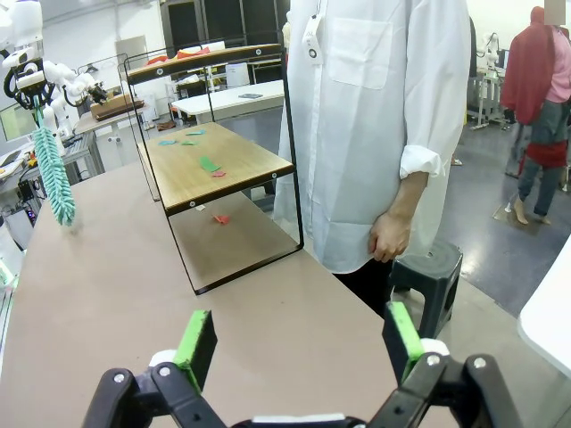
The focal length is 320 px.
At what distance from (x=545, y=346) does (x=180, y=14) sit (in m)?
7.225

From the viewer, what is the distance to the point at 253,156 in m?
0.532

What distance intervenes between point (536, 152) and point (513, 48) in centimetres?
68.0

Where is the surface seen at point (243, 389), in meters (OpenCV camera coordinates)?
(-0.052, 0.201, 0.351)

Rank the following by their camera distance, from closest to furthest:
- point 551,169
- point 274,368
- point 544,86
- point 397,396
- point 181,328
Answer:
point 397,396 → point 274,368 → point 181,328 → point 544,86 → point 551,169

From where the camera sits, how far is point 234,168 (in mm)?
500

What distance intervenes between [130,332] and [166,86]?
5.290m

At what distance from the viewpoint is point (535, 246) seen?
5.242 ft

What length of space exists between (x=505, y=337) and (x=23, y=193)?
10.087ft

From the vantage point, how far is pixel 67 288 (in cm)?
52.7

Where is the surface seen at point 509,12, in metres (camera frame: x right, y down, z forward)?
(3.032, -2.853, 2.871)

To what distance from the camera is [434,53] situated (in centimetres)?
45.7

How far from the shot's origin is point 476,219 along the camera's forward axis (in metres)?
1.918

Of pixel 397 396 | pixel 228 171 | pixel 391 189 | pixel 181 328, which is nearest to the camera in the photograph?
pixel 397 396

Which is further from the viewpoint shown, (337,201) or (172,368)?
(337,201)

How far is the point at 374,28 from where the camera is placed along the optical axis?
1.577 feet

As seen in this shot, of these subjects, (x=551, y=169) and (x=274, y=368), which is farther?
(x=551, y=169)

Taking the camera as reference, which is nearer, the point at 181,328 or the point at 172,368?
the point at 172,368

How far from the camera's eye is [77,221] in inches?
29.69

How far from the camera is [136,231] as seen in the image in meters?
0.677

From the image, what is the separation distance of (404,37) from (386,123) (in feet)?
0.548

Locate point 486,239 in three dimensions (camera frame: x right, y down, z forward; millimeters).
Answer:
(1257, 101, 1739)

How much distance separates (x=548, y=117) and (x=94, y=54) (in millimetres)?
6631
